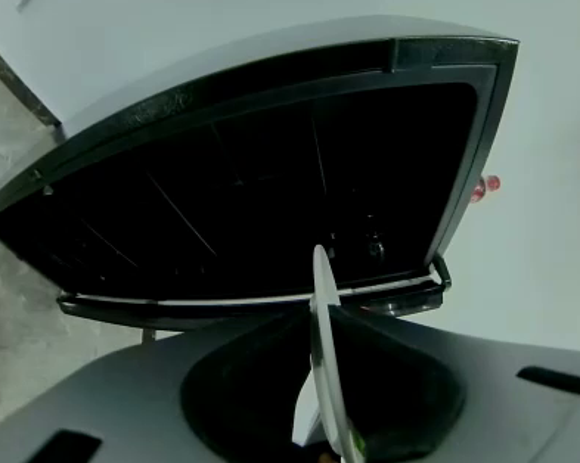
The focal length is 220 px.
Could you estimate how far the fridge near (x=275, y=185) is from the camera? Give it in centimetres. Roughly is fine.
roughly 55 centimetres
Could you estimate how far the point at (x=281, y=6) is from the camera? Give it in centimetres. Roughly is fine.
roughly 27 centimetres
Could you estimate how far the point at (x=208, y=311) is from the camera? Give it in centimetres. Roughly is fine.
roughly 42 centimetres
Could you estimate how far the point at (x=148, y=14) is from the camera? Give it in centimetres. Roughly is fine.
roughly 27 centimetres
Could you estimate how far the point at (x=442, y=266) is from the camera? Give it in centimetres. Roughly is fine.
roughly 32 centimetres
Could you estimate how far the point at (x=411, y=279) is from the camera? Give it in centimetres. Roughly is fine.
roughly 35 centimetres
